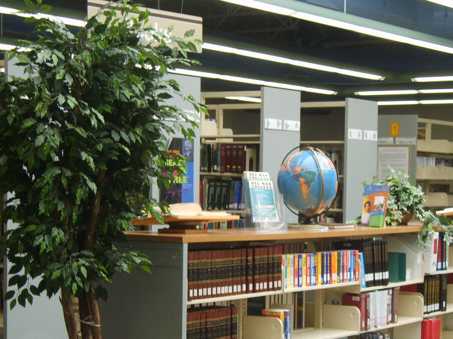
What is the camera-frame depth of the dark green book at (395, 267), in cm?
600.8
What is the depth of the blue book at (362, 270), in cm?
557.0
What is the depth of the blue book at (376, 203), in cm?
589.8
